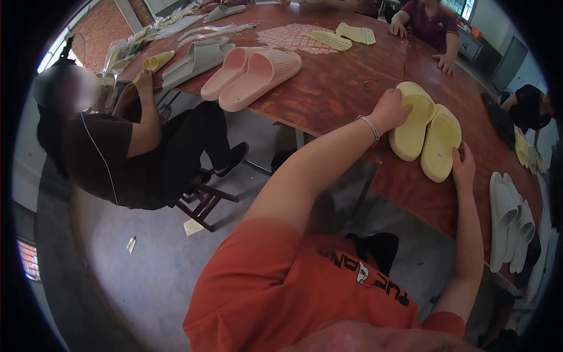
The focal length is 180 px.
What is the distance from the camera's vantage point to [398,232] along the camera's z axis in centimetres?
95.5

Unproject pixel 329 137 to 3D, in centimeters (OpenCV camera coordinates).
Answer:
(6.0, -7.2, 25.6)

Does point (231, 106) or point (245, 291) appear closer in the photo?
point (245, 291)

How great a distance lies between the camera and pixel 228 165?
3.052 ft

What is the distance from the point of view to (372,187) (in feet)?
0.982

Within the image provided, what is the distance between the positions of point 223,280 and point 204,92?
42.5 centimetres

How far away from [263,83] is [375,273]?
1.464 ft

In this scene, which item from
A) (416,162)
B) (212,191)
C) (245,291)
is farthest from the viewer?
(212,191)

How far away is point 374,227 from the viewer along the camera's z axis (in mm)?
965

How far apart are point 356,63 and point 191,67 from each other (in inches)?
20.55

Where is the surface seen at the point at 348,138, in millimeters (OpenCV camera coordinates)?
(89, -71, 252)

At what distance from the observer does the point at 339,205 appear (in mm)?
990

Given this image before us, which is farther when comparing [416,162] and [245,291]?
[416,162]

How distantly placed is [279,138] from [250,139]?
0.765ft

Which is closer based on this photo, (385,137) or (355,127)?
(355,127)

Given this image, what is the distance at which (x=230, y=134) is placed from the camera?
1.206 meters

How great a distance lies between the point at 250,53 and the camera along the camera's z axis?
355mm

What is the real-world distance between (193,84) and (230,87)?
0.190 m

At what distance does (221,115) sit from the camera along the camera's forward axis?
26.25 inches

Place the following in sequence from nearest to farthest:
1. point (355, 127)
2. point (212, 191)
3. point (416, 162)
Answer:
point (355, 127) < point (416, 162) < point (212, 191)

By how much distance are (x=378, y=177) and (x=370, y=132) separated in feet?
0.278

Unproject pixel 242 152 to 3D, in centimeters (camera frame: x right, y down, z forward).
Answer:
(-25.6, -18.7, 95.8)

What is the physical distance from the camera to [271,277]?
15.6cm
